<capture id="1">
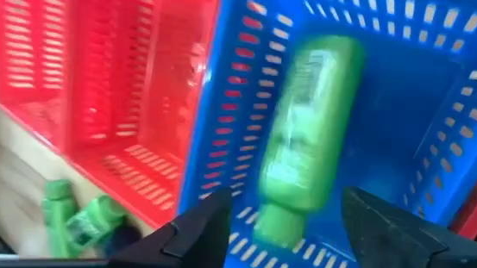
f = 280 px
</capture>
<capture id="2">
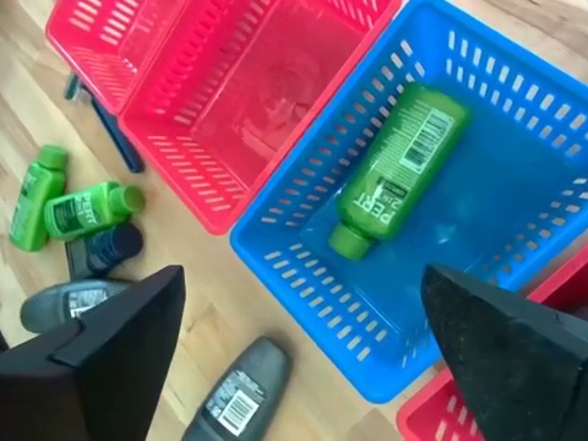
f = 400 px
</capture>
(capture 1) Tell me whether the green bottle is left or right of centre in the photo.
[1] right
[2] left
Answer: 1
